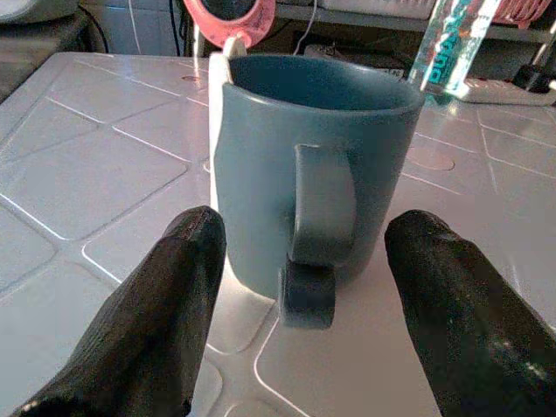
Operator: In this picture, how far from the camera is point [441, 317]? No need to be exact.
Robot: 3 inches
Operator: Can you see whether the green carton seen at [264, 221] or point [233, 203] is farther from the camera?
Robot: not found
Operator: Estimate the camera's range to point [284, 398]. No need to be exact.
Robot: 5 inches
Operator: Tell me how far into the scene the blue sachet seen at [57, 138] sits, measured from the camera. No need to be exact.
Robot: can't see any blue sachet
